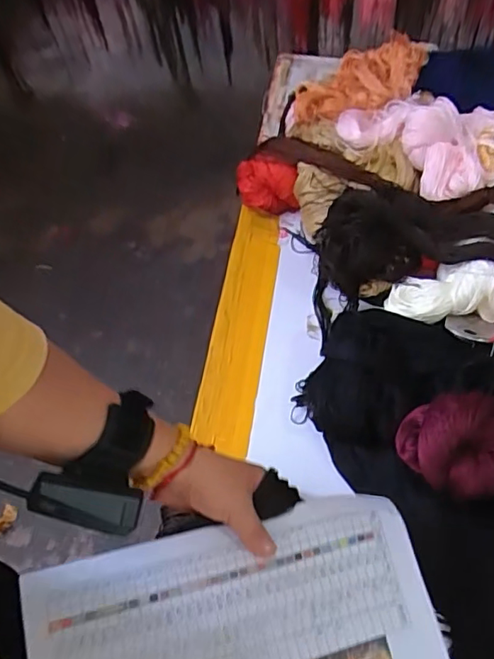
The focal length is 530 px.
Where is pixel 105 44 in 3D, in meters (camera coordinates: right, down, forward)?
(-0.402, -0.828, 1.841)

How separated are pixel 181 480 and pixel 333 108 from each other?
539 millimetres

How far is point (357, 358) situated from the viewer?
1.740ft

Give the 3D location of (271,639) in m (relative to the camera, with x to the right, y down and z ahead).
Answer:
(0.017, 0.237, 0.377)

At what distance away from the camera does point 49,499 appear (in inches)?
13.99

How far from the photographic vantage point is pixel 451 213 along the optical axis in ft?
1.99

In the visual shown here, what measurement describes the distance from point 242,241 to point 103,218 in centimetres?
110.0

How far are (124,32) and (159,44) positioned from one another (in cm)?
10.5

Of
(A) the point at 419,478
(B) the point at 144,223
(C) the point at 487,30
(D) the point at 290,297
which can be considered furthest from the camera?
(B) the point at 144,223

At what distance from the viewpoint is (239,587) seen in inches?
15.51

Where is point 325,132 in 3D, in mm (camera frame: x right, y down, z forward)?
(100, -234, 692)

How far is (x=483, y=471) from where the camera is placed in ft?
1.49

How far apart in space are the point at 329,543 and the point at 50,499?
0.695 feet

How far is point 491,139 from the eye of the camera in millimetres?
612

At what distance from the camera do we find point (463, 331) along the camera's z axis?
54.4cm

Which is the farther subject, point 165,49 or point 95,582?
point 165,49

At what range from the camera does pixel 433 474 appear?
45.8 cm

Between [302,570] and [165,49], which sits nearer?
[302,570]

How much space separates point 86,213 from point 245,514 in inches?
58.87

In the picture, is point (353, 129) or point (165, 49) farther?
point (165, 49)

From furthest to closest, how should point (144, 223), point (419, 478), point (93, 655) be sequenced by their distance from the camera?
point (144, 223) → point (419, 478) → point (93, 655)

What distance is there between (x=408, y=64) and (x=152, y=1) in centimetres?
115.3

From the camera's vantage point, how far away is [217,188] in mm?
1654
